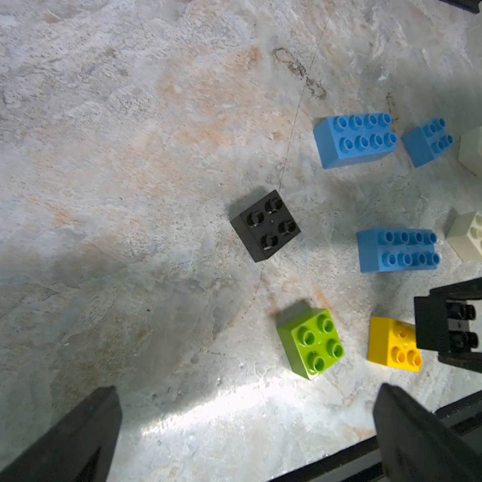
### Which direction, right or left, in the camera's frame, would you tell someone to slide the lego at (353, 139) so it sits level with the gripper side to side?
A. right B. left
B

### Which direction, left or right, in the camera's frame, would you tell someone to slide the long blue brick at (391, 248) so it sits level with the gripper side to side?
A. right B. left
B

